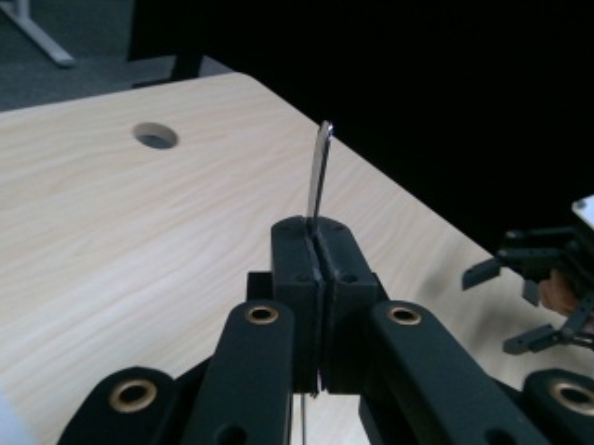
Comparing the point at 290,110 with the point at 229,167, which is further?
the point at 290,110

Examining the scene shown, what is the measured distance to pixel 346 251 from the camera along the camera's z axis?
91 mm

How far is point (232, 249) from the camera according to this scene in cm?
36.5

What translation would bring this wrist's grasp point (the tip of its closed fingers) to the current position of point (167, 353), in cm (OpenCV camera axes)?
(-9.1, 8.3, 15.9)

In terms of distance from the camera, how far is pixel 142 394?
5.5cm

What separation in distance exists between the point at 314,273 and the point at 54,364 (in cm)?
22.9

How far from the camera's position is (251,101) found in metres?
0.580

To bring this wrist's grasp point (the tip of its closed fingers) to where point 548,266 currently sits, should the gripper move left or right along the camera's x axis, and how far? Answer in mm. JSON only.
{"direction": "right", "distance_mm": 227}

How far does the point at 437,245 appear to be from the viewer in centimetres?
50.6

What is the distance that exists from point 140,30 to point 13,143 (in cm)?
129.7

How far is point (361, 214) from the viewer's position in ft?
1.606

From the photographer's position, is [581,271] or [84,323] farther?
[581,271]

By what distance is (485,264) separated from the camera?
0.391m

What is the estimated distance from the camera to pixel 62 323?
0.256 metres

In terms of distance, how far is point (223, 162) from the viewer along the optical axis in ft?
1.476

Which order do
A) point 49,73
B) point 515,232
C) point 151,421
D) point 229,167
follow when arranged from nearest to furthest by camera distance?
point 151,421, point 515,232, point 229,167, point 49,73

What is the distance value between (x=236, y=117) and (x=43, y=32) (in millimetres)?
1703

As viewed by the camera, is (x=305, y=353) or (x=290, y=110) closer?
(x=305, y=353)

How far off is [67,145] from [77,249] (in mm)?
128

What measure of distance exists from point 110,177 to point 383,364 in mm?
358

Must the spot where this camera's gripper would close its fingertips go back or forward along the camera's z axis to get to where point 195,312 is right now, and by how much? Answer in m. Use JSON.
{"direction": "forward", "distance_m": 0.190}

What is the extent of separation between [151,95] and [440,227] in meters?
0.406

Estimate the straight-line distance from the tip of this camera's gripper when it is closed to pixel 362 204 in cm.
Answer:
39.9

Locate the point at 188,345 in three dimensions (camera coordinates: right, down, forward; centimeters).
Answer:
(-7.8, 8.8, 28.3)

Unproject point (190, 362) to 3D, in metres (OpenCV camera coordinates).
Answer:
(-0.074, 0.097, 0.275)

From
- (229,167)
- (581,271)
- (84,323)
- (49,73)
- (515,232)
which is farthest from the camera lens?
(49,73)

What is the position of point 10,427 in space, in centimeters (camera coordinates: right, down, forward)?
(-15.5, 11.1, 20.7)
